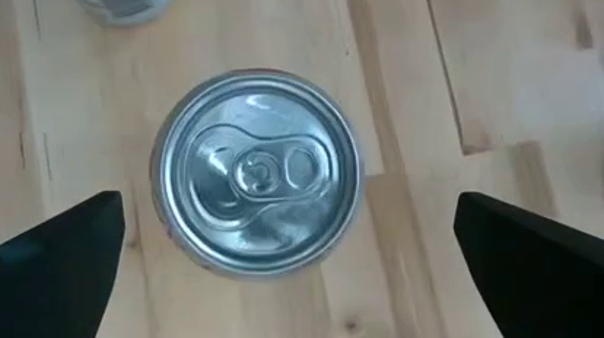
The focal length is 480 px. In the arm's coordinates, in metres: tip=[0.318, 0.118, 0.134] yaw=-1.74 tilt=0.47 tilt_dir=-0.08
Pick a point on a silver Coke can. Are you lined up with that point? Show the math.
Silver Coke can: at (257, 174)
Spot straight below the gripper: (299, 210)
Offset right in the picture ~ -0.011 m
Offset up in the picture ~ 0.010 m
Picture right, in the arm's axes = (cos(yaw), sin(yaw)) = (cos(-1.74), sin(-1.74)) = (-0.168, -0.986)
Picture up, in the arm's axes = (-sin(yaw), cos(yaw)) = (0.986, -0.168)
Move = offset right * picture right + offset up * picture up = -0.011 * (-0.168, -0.986) + 0.010 * (0.986, -0.168) = (0.012, 0.009) m
Target = tip + move = (0.318, 0.118) + (0.012, 0.009) = (0.330, 0.127) m
Distance to move = sqrt(0.012**2 + 0.009**2) = 0.015 m
Lined up (within 0.02 m)? 0.015 < 0.02, so yes
